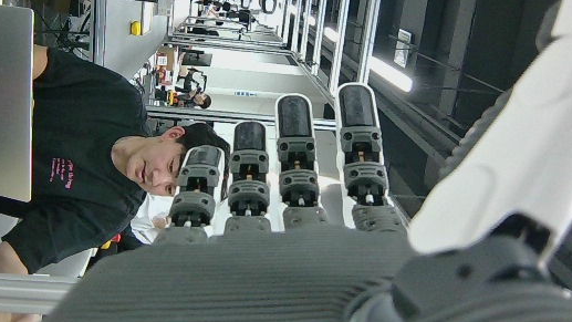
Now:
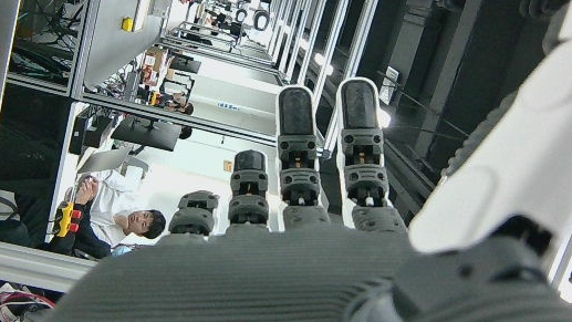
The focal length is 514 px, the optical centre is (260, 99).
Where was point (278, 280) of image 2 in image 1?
on the gripper
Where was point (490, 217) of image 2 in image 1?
on the gripper
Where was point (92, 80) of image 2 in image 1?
hidden
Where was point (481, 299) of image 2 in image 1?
on the gripper
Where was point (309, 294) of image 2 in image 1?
on the gripper
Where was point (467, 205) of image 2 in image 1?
on the gripper
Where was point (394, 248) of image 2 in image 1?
on the gripper
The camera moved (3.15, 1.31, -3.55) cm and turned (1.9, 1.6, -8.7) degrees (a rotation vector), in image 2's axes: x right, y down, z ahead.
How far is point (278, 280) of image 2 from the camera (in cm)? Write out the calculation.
Match in image 1: it moves with the camera, so can't triangulate
Depth ≈ 11.1 cm
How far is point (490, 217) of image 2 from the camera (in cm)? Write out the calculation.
Match in image 1: it moves with the camera, so can't triangulate
Depth ≈ 10.7 cm
